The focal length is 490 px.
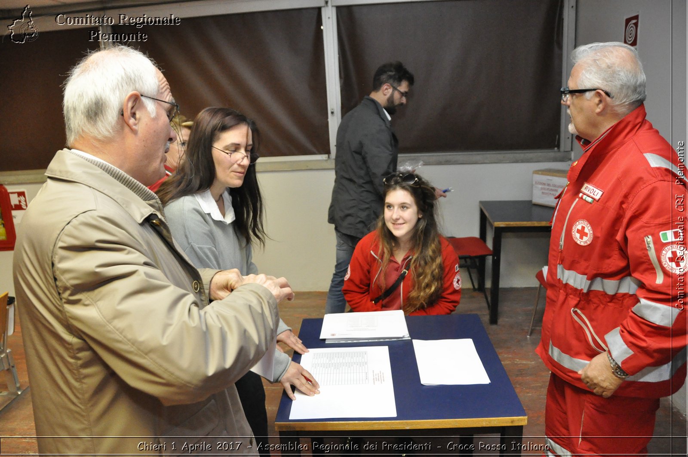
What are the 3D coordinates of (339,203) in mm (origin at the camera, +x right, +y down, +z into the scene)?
(-32, -177, 3439)

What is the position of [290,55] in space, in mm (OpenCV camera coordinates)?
(-450, -1441, 4109)

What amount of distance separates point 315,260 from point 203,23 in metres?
2.22

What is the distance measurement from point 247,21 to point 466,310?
294cm

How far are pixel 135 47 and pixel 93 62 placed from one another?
3633 mm

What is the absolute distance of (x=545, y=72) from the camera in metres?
4.02

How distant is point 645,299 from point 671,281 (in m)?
0.08

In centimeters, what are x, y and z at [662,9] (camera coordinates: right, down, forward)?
(164, -113, 254)

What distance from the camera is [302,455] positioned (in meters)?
2.27

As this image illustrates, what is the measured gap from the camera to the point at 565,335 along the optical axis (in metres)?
1.64

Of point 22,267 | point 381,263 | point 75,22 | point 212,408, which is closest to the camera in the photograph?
point 22,267

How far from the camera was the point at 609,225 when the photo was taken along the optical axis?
1457 millimetres

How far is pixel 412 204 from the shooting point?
2.40 m

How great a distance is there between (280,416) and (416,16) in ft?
11.6

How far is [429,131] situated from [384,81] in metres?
0.96

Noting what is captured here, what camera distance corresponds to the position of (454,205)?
169 inches

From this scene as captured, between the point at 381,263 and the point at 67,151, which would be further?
the point at 381,263

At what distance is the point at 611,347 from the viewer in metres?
1.45

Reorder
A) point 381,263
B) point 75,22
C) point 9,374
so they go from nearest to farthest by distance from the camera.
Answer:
point 381,263
point 9,374
point 75,22

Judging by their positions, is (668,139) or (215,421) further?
(668,139)

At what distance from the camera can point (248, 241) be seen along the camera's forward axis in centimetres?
203

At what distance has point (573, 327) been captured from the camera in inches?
63.3

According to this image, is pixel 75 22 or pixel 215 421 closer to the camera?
pixel 215 421
